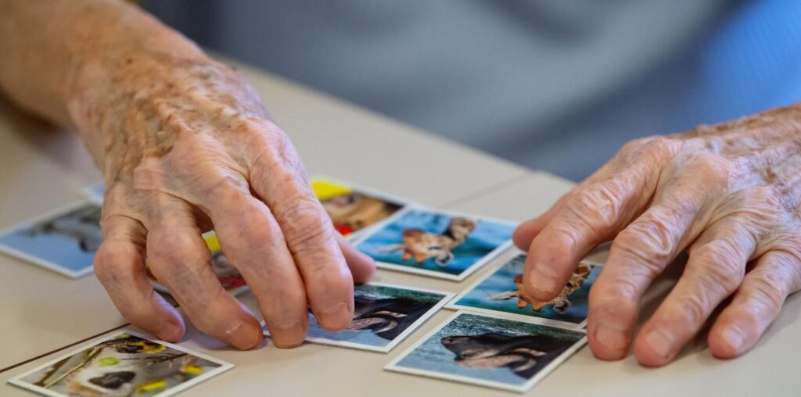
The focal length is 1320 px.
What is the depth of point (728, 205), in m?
0.48
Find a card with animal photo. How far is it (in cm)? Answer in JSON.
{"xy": [490, 352], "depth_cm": 46.2}
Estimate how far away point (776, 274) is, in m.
0.47
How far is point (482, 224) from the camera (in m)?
0.58
